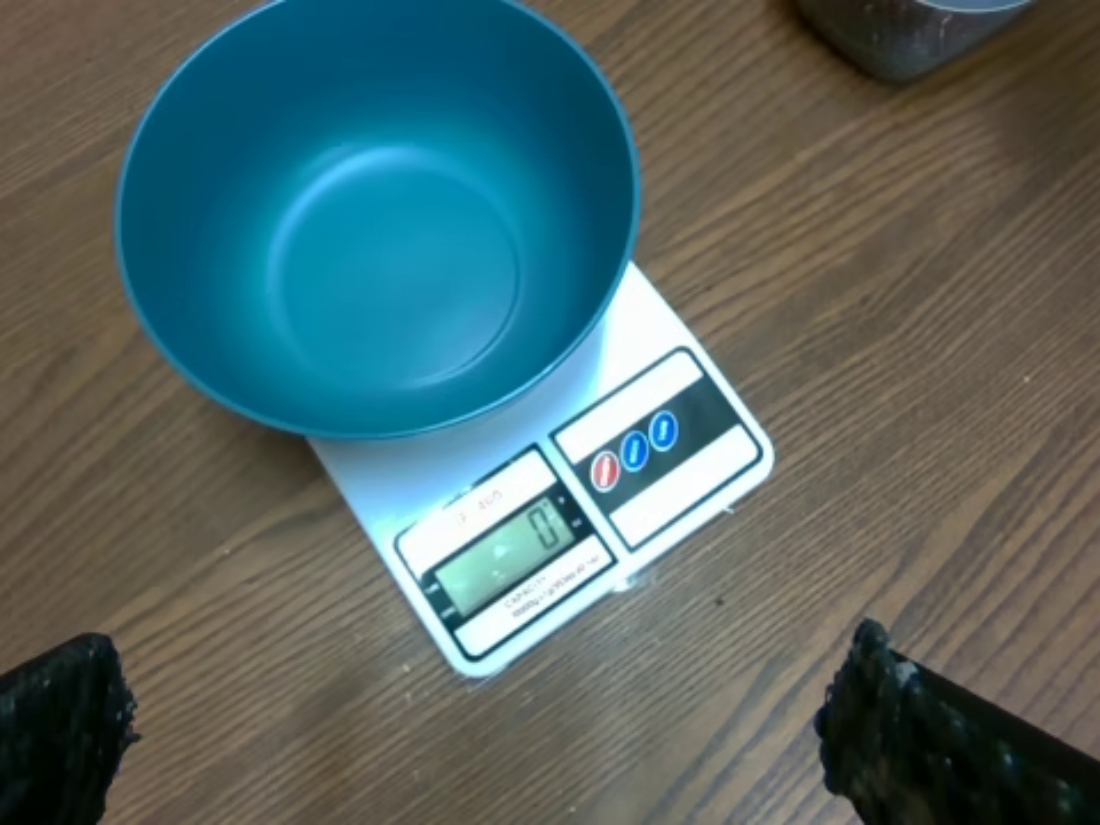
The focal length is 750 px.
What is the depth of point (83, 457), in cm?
32.0
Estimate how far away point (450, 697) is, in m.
0.287
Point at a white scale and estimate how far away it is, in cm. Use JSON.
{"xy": [521, 505], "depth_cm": 29.0}
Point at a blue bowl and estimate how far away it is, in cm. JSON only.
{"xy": [379, 198], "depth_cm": 30.7}
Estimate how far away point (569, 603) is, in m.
0.283
